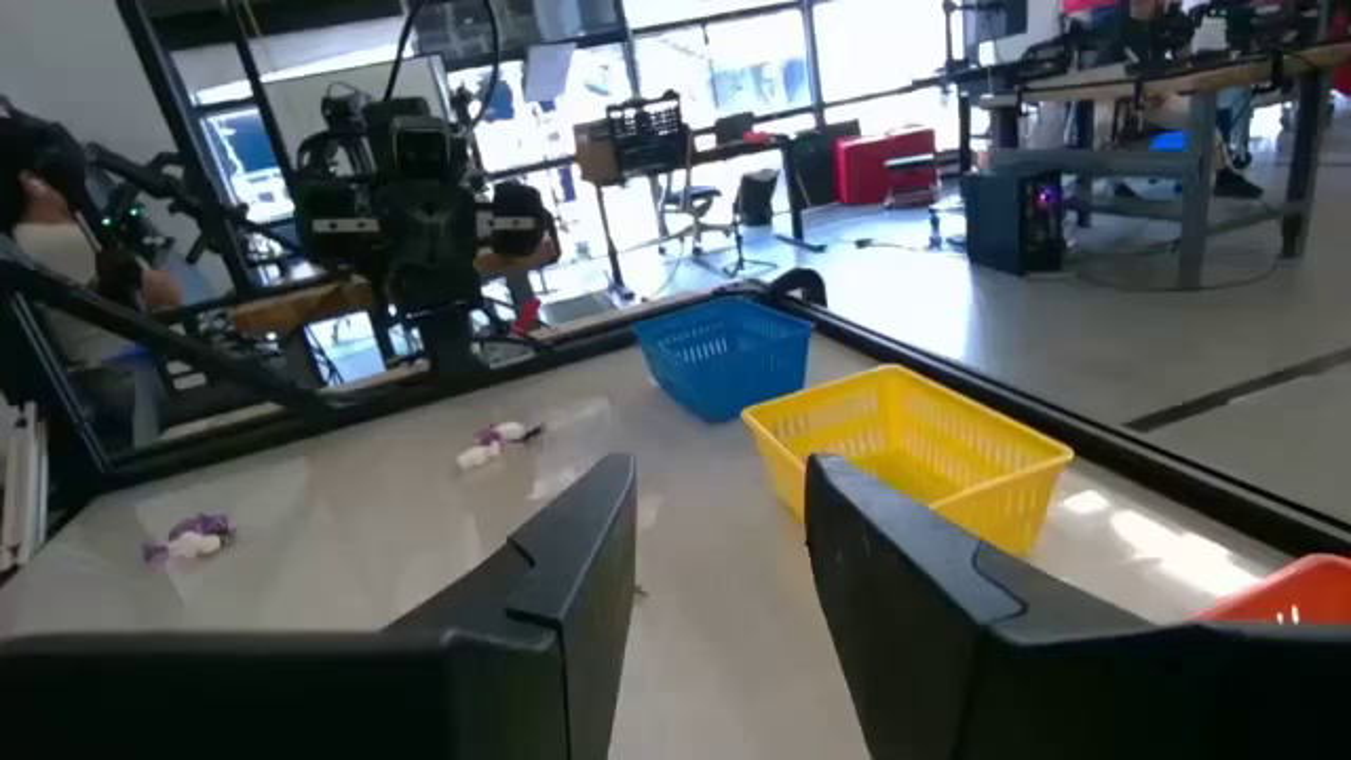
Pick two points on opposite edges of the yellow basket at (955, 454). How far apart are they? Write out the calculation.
Actual size ≈ 15.9 cm
Edge pixels: (748, 425), (1056, 477)
Size in pixels = sqrt((1056 - 748)^2 + (477 - 425)^2) = 312 px
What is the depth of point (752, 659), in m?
0.30
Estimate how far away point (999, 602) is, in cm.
6.4
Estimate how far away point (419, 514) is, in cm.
47.2
